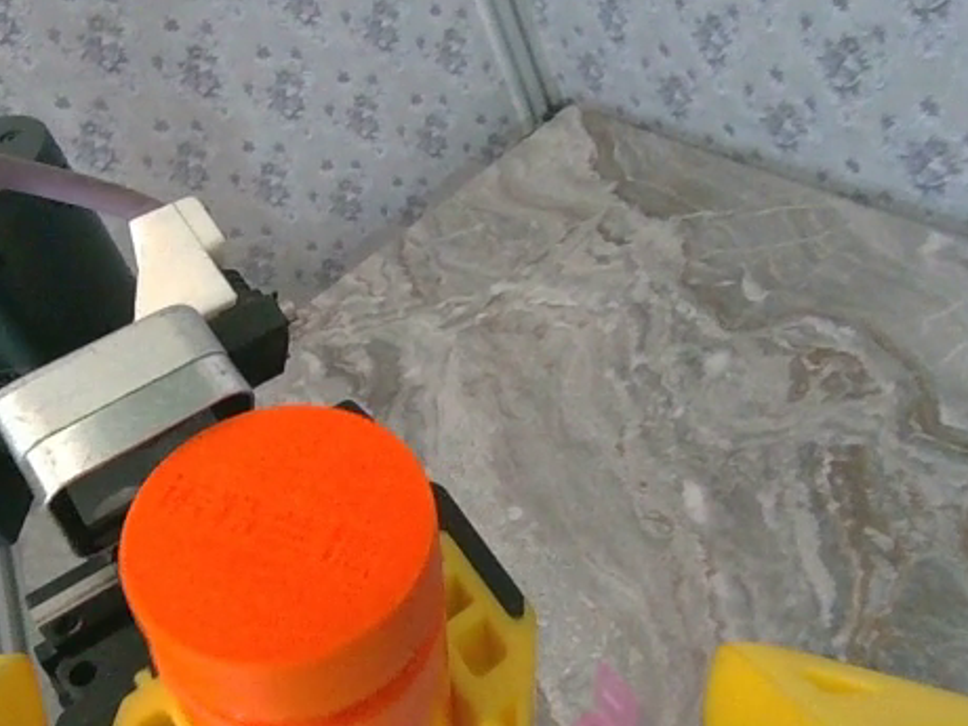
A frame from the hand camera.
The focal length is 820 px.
[request] Nudging the orange cap at <280, 560> so it sits nearer the image's vertical centre line means moving it which way, left or right?
[reply] right
[request] With x growing to the right, is centre_x minus the orange cap at <280, 560>'s x less than zero?
[reply] no
